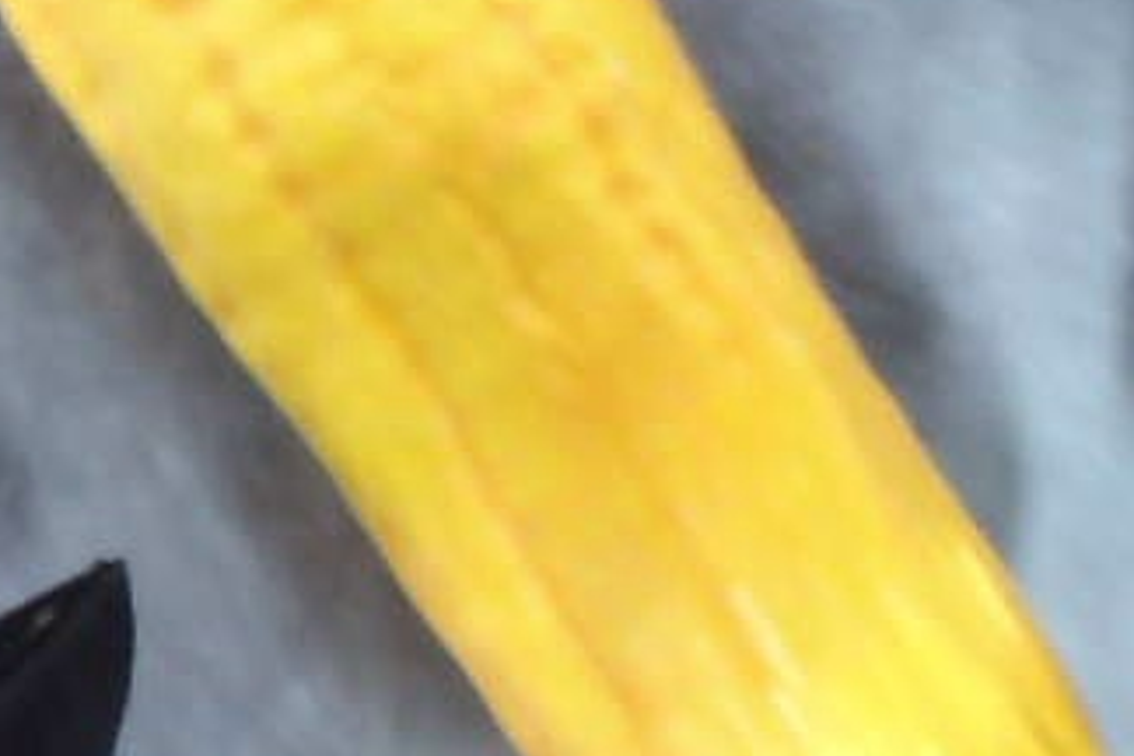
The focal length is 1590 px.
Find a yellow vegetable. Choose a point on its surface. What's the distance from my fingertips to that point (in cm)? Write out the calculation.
Where the fingertips would meet: pixel (665, 606), depth: about 13.3 cm
Yellow vegetable: pixel (379, 75), depth: about 10.5 cm
Forward = object depth - fingertip depth = 10.5 - 13.3 = -2.8 cm
Right of the fingertips: about -1.9 cm
Down from the fingertips: about -4.1 cm
Straight-line distance = sqrt(forward^2 + right^2 + down^2) = sqrt((-2.8)^2 + (-1.9)^2 + (-4.1)^2) = 5.3 cm
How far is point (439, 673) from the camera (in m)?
0.160
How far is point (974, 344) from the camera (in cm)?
15.5
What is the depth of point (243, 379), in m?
0.149
